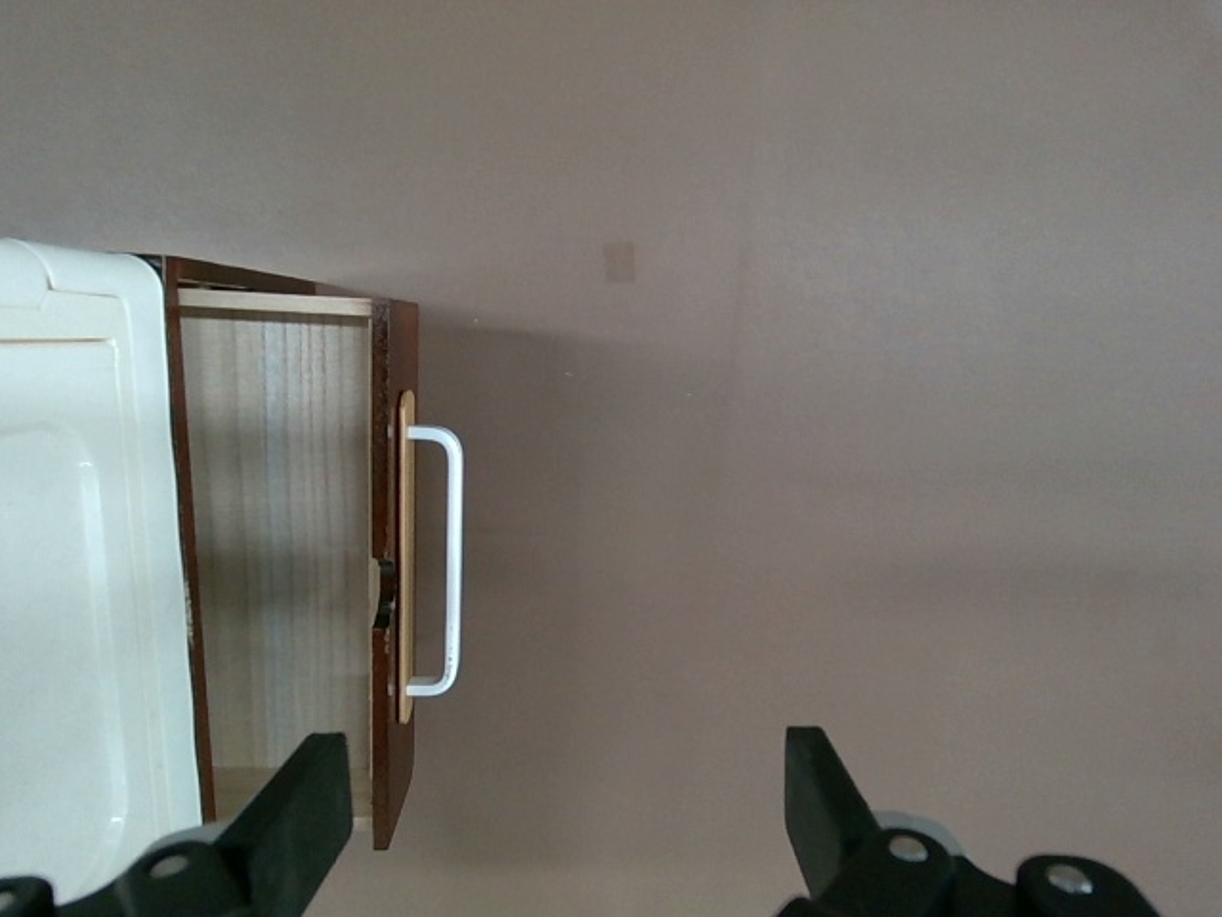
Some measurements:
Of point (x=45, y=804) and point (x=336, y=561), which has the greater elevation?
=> point (x=45, y=804)
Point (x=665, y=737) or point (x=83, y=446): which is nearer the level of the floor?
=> point (x=665, y=737)
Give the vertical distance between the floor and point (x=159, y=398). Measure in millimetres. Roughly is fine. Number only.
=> 219
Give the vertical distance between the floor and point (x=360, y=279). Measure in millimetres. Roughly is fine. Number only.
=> 0
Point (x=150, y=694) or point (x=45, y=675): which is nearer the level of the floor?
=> point (x=150, y=694)
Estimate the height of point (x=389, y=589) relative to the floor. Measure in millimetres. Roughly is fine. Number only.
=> 178
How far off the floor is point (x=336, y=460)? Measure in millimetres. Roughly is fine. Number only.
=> 138
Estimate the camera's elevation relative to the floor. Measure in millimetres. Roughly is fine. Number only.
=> 590
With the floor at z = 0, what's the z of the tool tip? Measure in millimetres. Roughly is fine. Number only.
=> 439
